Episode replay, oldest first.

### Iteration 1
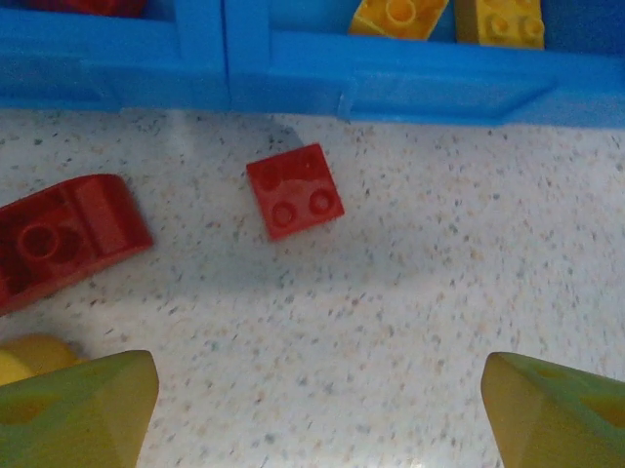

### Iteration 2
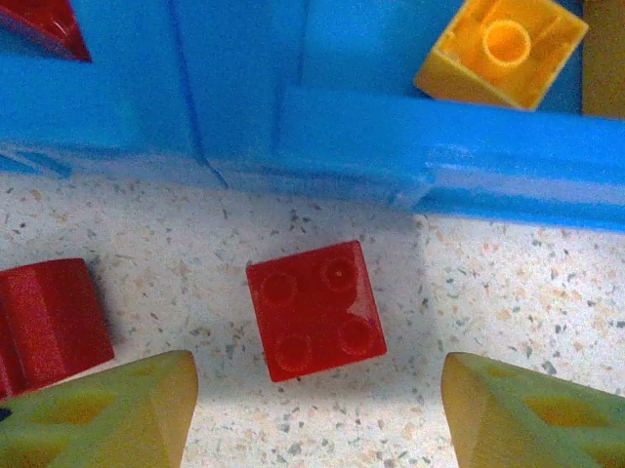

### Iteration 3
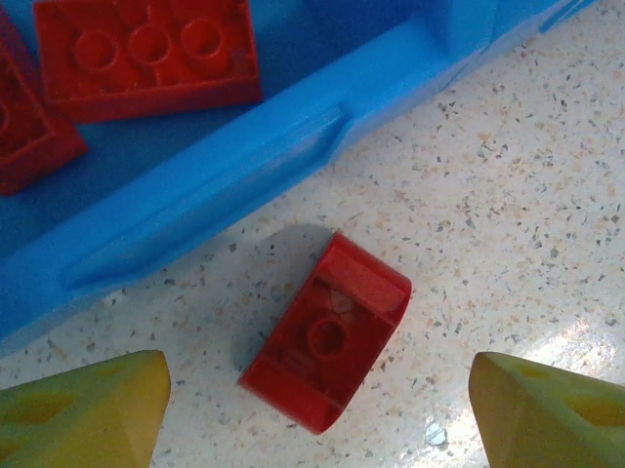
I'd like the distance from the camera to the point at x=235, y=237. 14.0 cm.
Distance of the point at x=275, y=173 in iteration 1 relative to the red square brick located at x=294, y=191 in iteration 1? 1.0 cm.
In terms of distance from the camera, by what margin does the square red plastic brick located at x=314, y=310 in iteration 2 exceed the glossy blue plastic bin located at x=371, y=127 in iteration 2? 3.4 cm.
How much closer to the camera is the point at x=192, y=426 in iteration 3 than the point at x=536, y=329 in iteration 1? 4.5 cm.
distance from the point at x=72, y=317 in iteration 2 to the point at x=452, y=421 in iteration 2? 10.1 cm.
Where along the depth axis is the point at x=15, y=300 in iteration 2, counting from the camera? 9.7 cm.
